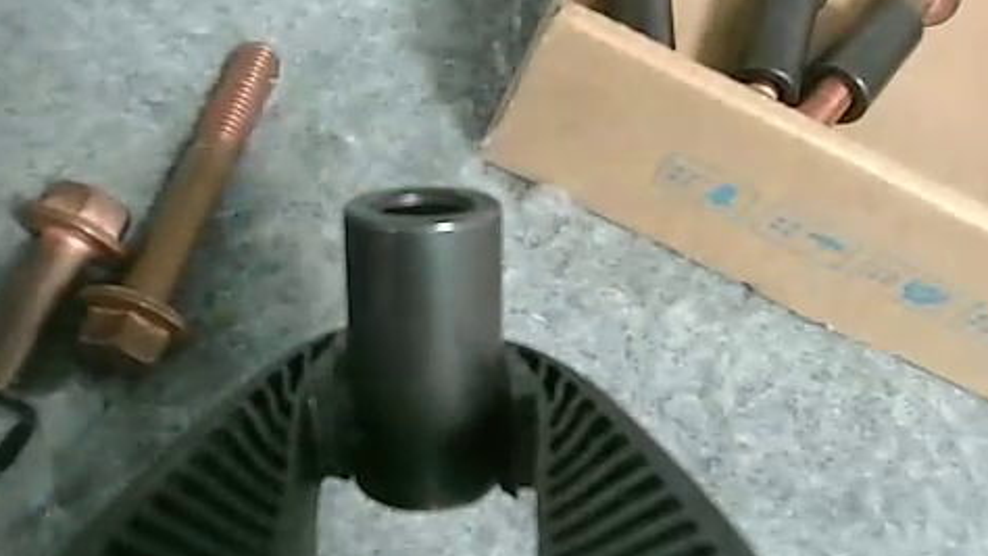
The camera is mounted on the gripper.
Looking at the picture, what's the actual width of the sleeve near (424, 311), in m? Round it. 0.02 m
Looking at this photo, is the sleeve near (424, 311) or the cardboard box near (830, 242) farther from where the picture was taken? the cardboard box
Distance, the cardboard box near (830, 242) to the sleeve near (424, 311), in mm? 103 mm
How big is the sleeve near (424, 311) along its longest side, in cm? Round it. 4 cm
